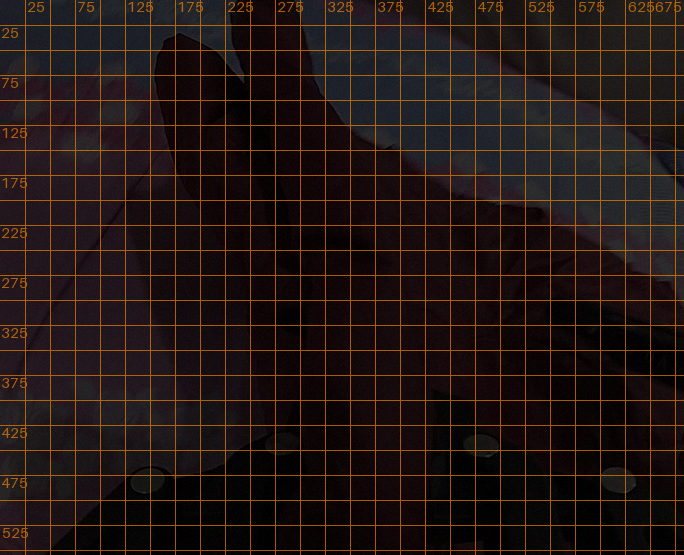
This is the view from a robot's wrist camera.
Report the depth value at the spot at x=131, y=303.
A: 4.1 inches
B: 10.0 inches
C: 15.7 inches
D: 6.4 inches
B: 10.0 inches
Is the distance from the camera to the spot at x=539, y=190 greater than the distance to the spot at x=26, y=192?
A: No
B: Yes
B: Yes
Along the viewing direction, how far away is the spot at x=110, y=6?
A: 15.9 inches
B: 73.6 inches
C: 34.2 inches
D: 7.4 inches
A: 15.9 inches
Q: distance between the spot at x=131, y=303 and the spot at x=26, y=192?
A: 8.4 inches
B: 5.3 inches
B: 5.3 inches
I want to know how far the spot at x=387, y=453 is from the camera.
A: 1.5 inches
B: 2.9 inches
B: 2.9 inches
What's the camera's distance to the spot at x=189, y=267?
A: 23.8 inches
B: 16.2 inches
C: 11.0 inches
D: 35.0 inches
C: 11.0 inches
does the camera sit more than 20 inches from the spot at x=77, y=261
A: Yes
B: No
B: No
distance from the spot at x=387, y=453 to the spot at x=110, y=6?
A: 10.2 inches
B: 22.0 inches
B: 22.0 inches
